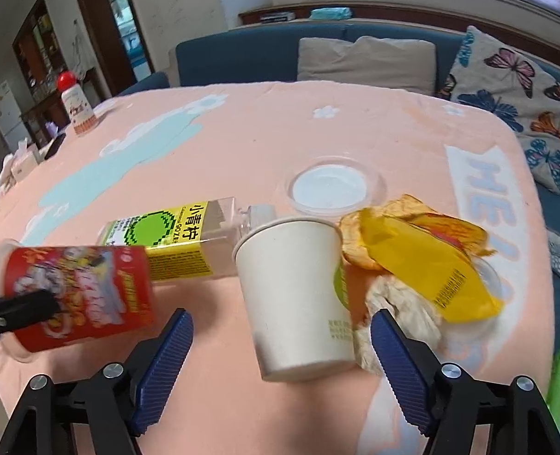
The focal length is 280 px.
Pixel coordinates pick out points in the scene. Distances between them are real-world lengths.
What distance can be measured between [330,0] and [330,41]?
0.838m

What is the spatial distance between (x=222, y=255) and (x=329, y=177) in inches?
5.83

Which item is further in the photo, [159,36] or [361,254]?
[159,36]

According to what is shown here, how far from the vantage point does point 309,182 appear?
293mm

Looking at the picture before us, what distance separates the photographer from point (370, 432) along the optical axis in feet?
0.428

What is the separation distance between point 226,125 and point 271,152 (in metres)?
0.133

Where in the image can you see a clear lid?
(335,187)

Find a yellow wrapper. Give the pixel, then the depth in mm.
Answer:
(422, 258), 137 mm

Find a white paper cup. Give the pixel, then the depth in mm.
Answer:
[292, 296], 145 mm

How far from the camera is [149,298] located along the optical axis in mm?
162

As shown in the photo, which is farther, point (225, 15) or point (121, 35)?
point (121, 35)

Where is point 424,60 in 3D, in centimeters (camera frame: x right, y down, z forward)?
(55.4, -64.9, 85.0)

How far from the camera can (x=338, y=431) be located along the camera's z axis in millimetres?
135

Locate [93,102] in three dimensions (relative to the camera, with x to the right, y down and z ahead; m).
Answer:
(-1.927, -1.318, 2.275)

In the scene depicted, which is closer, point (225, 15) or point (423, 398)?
point (423, 398)

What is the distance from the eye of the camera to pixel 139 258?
0.166 metres

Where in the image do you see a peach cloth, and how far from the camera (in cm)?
(280,134), 37.9 cm

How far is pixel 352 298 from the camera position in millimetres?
194

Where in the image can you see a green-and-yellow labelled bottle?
(168,235)

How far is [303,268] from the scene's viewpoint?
0.500 feet

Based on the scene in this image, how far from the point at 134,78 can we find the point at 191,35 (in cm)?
133.3

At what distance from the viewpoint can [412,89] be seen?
3.008ft

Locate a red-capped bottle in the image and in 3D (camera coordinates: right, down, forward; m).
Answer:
(75, 102), at (-0.543, -0.339, 0.558)
